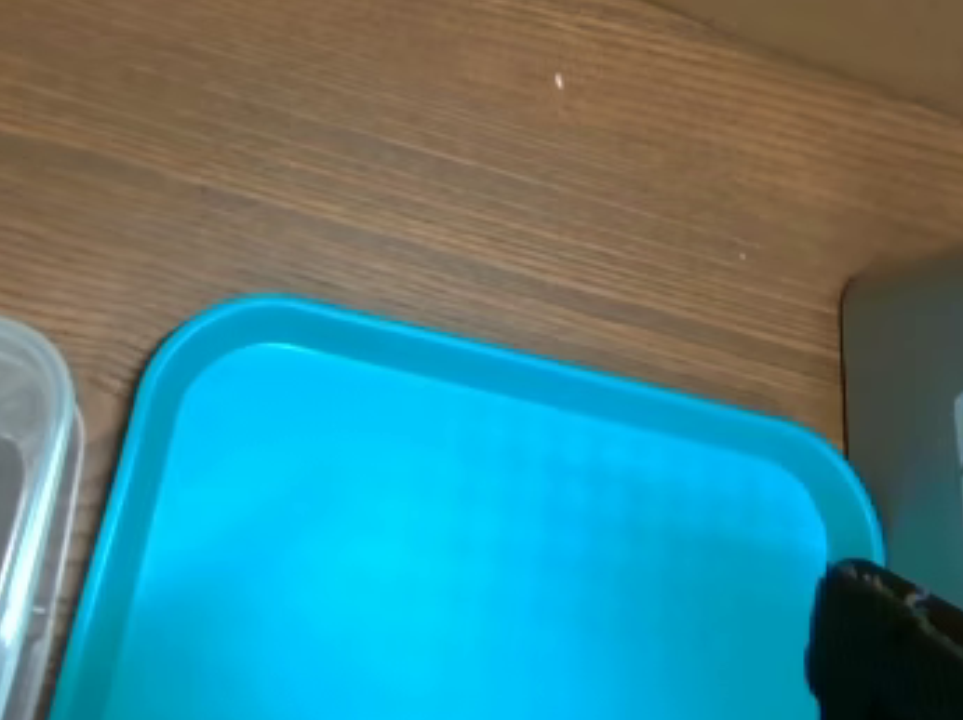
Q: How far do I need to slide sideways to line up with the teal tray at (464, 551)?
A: right 3.1cm
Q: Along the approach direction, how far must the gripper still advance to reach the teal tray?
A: about 18.3cm
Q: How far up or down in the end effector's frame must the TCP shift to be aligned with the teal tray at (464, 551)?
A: down 16.5cm
